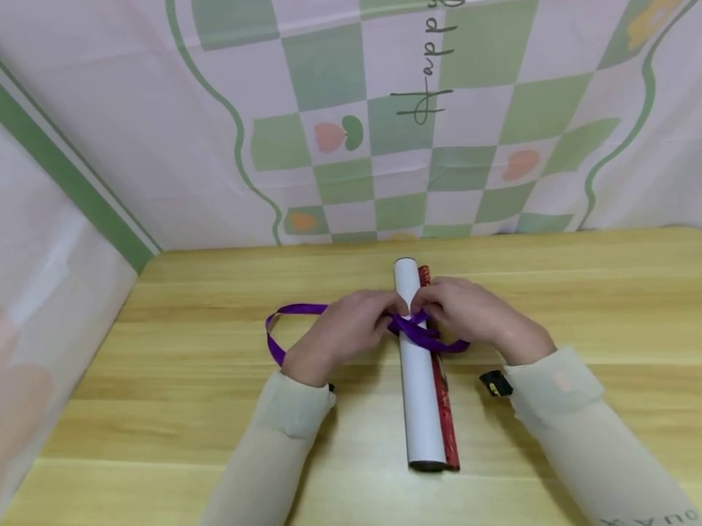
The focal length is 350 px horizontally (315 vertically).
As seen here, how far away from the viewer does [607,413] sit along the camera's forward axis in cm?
31.9

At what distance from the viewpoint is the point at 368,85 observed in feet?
1.351

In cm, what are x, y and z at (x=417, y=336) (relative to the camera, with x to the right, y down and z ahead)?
(8.9, 11.0, 47.3)

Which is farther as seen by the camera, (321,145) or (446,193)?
(446,193)

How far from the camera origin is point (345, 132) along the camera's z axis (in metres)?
0.455

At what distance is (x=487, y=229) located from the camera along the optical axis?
0.646m

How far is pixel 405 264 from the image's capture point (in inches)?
22.62

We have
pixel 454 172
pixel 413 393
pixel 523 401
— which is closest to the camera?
pixel 523 401

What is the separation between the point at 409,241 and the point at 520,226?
19.6cm

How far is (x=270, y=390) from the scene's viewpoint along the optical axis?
1.157ft

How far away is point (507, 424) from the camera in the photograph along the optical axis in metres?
0.430

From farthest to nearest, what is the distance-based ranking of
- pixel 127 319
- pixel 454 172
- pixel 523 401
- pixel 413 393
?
pixel 127 319 > pixel 454 172 > pixel 413 393 > pixel 523 401

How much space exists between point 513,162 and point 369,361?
37.2 cm

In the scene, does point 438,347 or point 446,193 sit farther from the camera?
point 446,193

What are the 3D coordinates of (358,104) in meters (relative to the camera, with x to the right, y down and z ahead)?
(0.009, -0.217, 0.430)

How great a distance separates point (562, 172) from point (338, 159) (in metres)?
0.339

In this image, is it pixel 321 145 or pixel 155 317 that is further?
pixel 155 317

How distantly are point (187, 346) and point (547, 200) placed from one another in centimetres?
63.3

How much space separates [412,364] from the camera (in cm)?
45.0

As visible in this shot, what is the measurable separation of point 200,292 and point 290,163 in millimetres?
313

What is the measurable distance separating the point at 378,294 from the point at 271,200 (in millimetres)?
265

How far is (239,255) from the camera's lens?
690 mm

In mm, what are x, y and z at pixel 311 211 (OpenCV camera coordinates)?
(-67, -97, 592)
